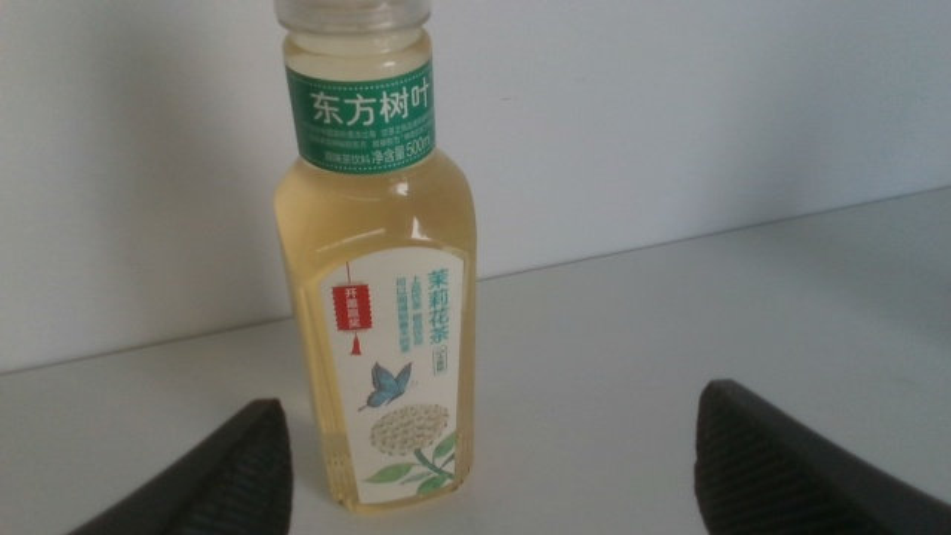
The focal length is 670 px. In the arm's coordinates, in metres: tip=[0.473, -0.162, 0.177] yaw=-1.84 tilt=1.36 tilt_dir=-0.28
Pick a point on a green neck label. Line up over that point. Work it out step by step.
Green neck label: at (364, 124)
Going straight down, the gripper lands: below the image
Gap right in the image: about -0.034 m
Gap up in the image: about 0.084 m
Image right, in the arm's axes = (cos(yaw), sin(yaw)) = (cos(-1.84), sin(-1.84)) = (-0.266, -0.964)
Image up, in the arm's axes = (-sin(yaw), cos(yaw)) = (0.964, -0.266)
Move = gap right * image right + gap up * image up = -0.034 * (-0.266, -0.964) + 0.084 * (0.964, -0.266) = (0.090, 0.010) m
New position = tip + move = (0.473, -0.162) + (0.090, 0.010) = (0.563, -0.152) m
Distance to move = sqrt(0.090^2 + 0.010^2) = 0.091 m
Already lined up (within 0.02 m)? 0.091 >= 0.02, so no
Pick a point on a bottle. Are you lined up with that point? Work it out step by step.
Bottle: at (375, 210)
Going straight down, the gripper lands: below the image
Gap right in the image: about -0.032 m
Gap up in the image: about 0.081 m
Image right, in the arm's axes = (cos(yaw), sin(yaw)) = (cos(-1.84), sin(-1.84)) = (-0.266, -0.964)
Image up, in the arm's axes = (-sin(yaw), cos(yaw)) = (0.964, -0.266)
Move = gap right * image right + gap up * image up = -0.032 * (-0.266, -0.964) + 0.081 * (0.964, -0.266) = (0.087, 0.009) m
New position = tip + move = (0.473, -0.162) + (0.087, 0.009) = (0.560, -0.153) m
Distance to move = sqrt(0.087^2 + 0.009^2) = 0.087 m
Lined up (within 0.02 m)? 0.087 >= 0.02, so no
